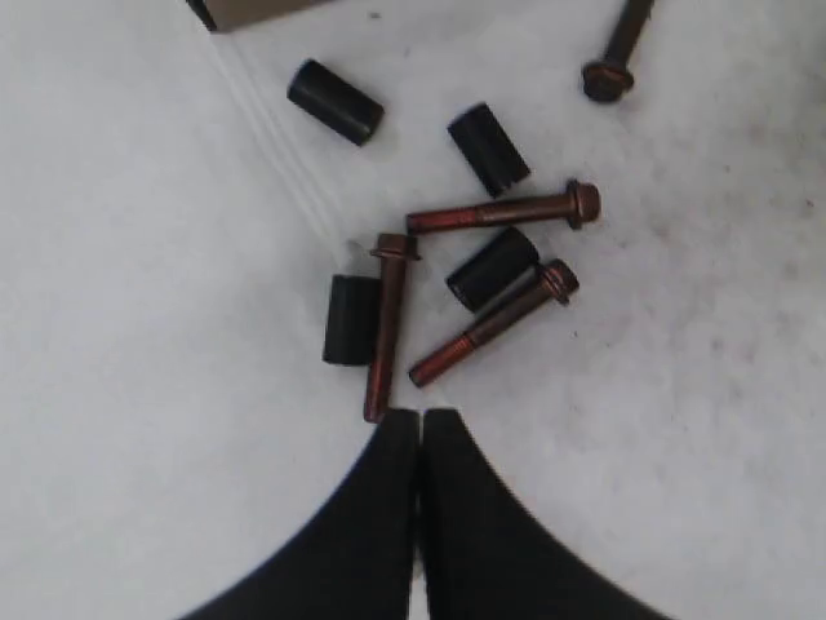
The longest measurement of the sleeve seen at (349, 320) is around 3 cm.
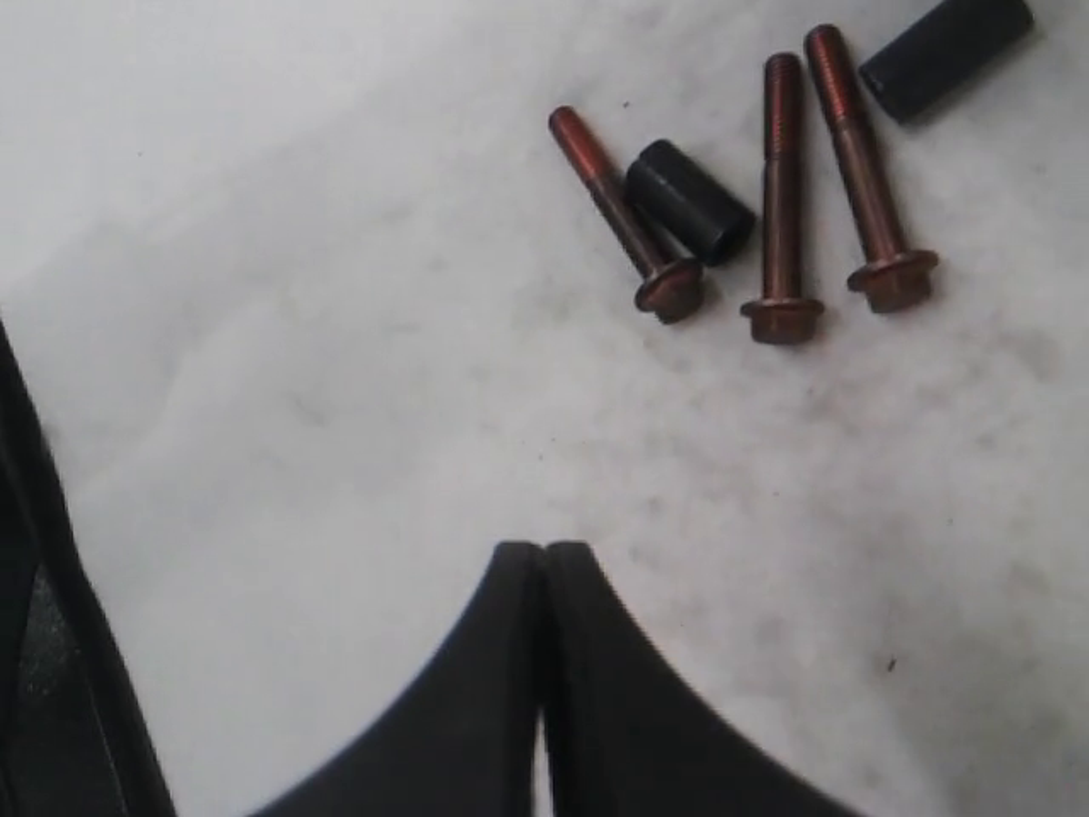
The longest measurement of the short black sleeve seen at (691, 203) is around 4 cm.
